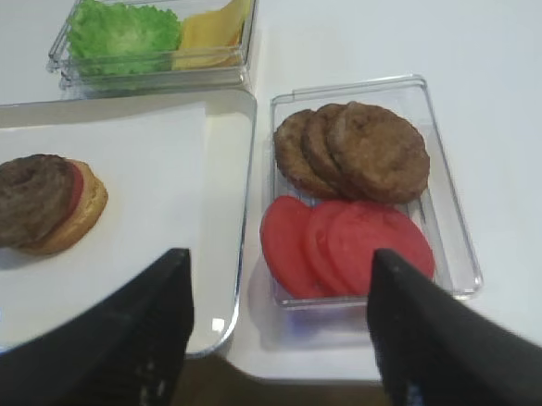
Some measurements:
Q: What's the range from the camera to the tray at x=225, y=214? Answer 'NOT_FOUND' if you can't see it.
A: Around 394 mm.
